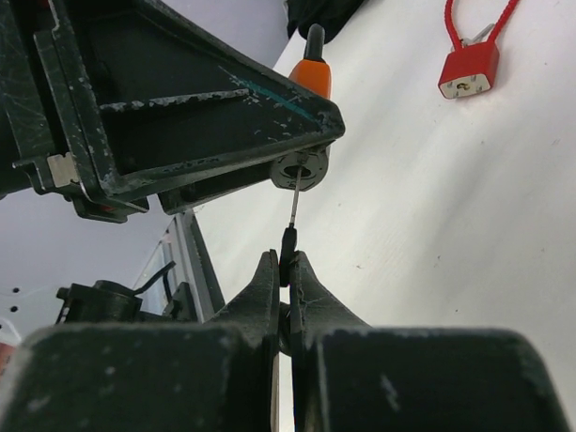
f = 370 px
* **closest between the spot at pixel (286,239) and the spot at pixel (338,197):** The spot at pixel (286,239).
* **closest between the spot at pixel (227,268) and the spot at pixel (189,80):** The spot at pixel (189,80).
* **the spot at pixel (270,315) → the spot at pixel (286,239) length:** 5.8 cm.
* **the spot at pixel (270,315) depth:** 8.3 cm.
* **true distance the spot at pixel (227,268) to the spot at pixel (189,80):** 35.5 cm.
